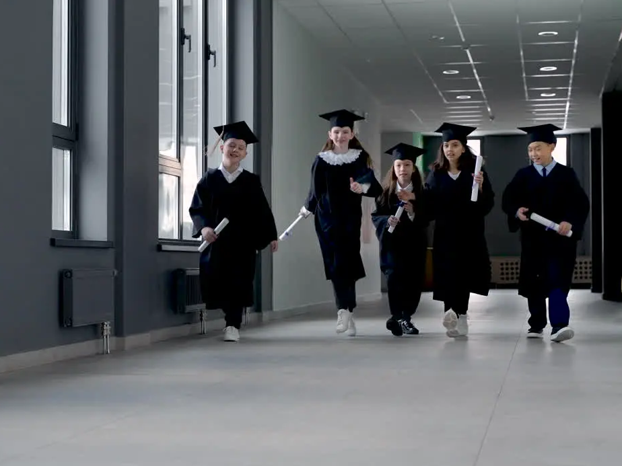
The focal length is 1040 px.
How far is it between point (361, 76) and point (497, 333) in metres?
7.09

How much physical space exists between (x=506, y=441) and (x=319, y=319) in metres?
6.86

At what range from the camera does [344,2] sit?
1002 cm

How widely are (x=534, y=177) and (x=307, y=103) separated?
4.95m

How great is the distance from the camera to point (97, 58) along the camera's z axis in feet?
20.5

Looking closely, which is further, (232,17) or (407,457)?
(232,17)

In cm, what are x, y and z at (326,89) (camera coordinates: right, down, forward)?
(18, -172, 1251)

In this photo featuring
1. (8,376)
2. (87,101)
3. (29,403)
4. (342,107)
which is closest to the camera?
(29,403)

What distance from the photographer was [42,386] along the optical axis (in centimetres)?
436

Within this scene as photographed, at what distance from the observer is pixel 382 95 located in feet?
51.8

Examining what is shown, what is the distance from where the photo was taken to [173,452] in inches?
112

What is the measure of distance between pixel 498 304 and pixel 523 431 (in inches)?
396

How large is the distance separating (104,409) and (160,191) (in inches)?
160

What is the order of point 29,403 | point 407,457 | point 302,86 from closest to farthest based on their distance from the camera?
point 407,457 < point 29,403 < point 302,86

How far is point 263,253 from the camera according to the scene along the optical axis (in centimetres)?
954

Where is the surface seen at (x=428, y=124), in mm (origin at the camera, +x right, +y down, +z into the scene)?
(2162, -2008, 19205)

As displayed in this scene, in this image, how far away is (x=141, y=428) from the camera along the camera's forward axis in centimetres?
325

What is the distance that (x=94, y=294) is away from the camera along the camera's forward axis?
232 inches

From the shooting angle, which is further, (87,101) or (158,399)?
(87,101)

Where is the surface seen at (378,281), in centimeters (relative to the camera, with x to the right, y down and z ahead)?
(106, 76, 1640)

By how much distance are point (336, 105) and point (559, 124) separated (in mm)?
7506

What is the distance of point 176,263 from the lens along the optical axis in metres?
7.36

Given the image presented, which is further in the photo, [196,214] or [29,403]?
[196,214]
